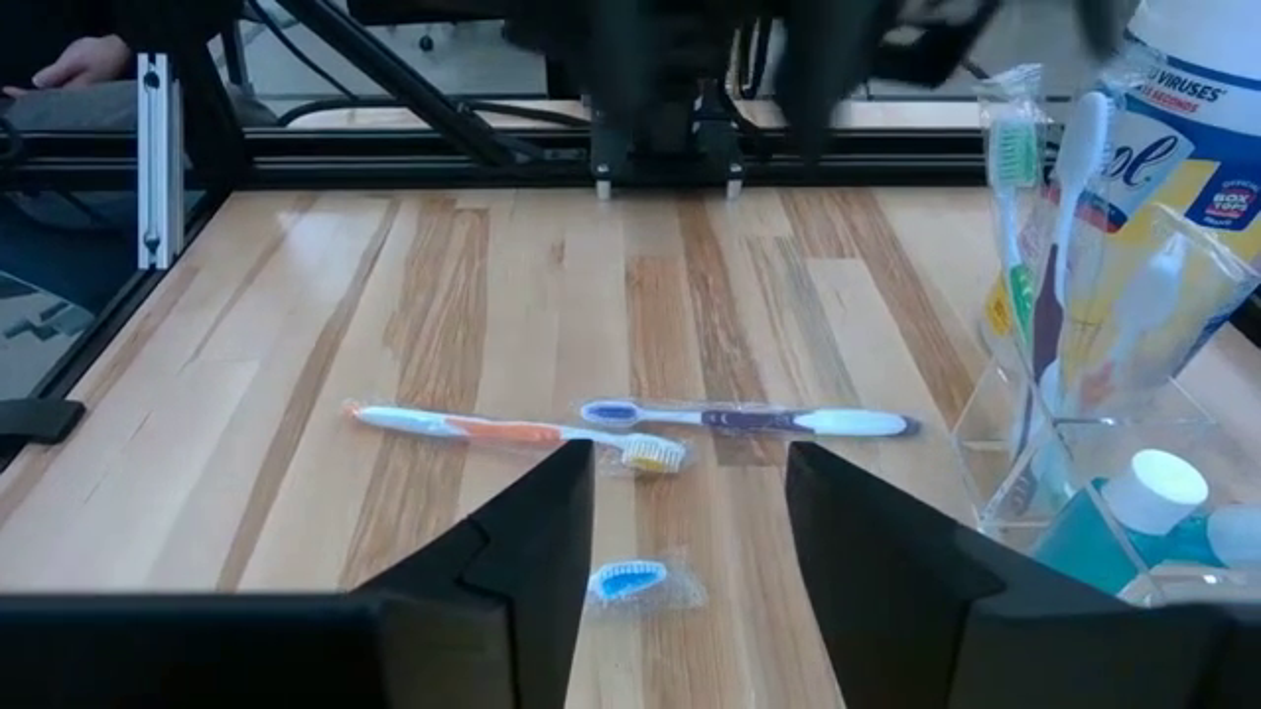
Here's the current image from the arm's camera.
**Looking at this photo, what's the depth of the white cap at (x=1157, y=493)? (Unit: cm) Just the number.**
21.1

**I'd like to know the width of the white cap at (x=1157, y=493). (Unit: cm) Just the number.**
2.9

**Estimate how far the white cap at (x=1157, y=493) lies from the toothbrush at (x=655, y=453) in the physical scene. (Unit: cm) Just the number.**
20.1

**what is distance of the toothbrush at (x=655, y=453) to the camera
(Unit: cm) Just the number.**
33.0

